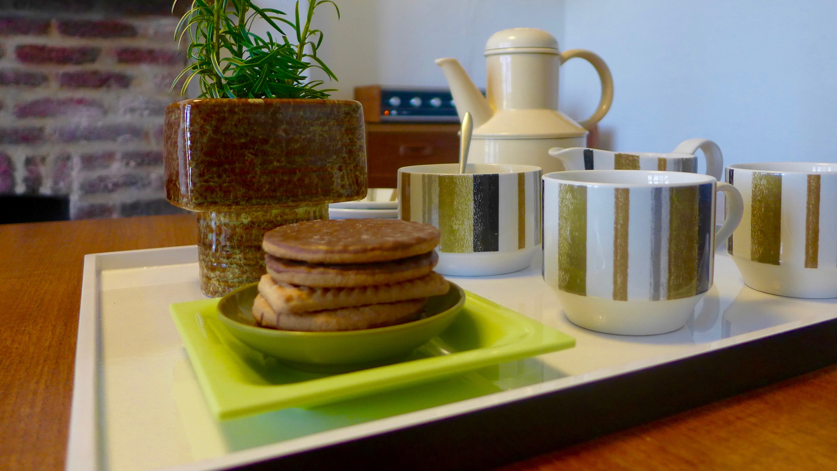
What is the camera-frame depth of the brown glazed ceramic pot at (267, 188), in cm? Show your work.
Edge pixels: (165, 184), (367, 184)
Actual size across the view ≈ 11.9 cm
Size in the image = 367 - 165 = 202 px
Focal length ≈ 640 px
Depth = focal length * actual size / size in the image = 640 * 11.9 / 202 = 37.7 cm
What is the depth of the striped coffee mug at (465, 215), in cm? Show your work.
Edge pixels: (398, 217), (540, 217)
Actual size across the view ≈ 9.8 cm
Size in the image = 540 - 398 = 142 px
Depth = focal length * actual size / size in the image = 640 * 9.8 / 142 = 44.2 cm
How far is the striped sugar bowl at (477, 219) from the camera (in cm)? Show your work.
Edge pixels: (399, 216), (540, 216)
Actual size across the view ≈ 9.8 cm
Size in the image = 540 - 399 = 141 px
Depth = focal length * actual size / size in the image = 640 * 9.8 / 141 = 44.5 cm
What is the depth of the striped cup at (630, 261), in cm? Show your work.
Edge pixels: (542, 214), (742, 214)
Actual size across the view ≈ 10.1 cm
Size in the image = 742 - 542 = 200 px
Depth = focal length * actual size / size in the image = 640 * 10.1 / 200 = 32.3 cm
